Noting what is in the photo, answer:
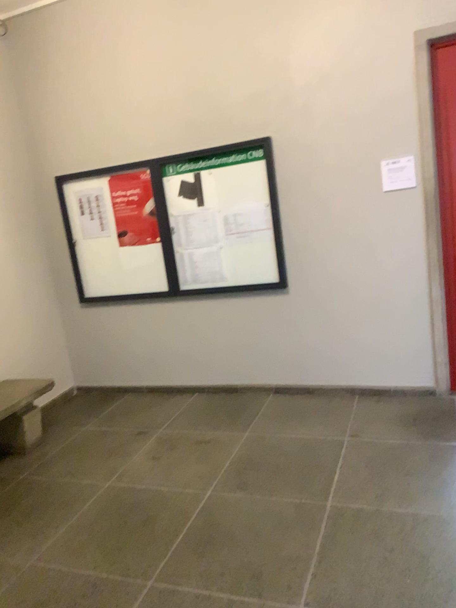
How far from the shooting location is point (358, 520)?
2432mm

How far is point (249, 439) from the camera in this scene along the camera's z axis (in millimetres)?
3381

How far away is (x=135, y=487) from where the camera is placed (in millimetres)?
3010

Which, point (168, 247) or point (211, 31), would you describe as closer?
point (211, 31)

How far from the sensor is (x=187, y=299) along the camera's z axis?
13.8ft

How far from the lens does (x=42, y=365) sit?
4.50m

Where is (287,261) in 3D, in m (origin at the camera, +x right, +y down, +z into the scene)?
(0.46, -0.28, 3.85)

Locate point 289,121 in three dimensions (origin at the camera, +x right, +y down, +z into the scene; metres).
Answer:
(0.45, -1.26, 3.61)

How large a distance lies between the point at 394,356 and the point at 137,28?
3.17 meters

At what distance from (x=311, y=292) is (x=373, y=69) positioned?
1595 mm

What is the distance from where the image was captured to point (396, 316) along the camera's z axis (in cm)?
364

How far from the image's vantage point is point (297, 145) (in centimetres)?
363

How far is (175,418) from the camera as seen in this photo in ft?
12.7

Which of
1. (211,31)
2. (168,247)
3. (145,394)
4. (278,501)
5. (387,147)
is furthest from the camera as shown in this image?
(145,394)

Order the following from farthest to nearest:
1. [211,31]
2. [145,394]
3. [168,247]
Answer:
[145,394] > [168,247] > [211,31]

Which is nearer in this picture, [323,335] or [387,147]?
[387,147]

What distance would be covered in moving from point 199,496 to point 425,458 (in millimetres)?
1300

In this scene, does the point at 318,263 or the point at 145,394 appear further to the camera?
the point at 145,394

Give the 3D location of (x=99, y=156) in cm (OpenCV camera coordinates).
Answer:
(-106, -117, 420)

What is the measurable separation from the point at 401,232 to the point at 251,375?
162cm

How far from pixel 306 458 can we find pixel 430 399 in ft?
3.67

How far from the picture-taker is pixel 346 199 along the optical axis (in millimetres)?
3598

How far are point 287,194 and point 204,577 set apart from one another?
257cm
